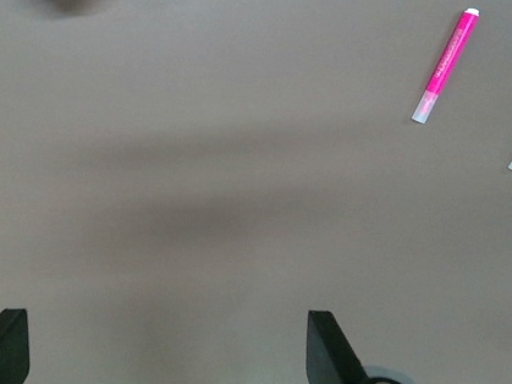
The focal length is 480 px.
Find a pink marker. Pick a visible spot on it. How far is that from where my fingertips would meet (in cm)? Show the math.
Where the fingertips would meet: pixel (169, 321), depth ≈ 16.4 cm
Pink marker: pixel (445, 65), depth ≈ 51.5 cm
Ahead = object depth - fingertip depth = 51.5 - 16.4 = 35.1 cm
Right of the fingertips ≈ 27.9 cm
Down from the fingertips ≈ -14.6 cm
Total distance = √(ahead² + right² + down²) = √(35.1² + 27.9² + (-14.6)²) = 47.2 cm
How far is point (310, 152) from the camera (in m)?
0.551
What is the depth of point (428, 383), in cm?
63.1
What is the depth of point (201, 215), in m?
0.574
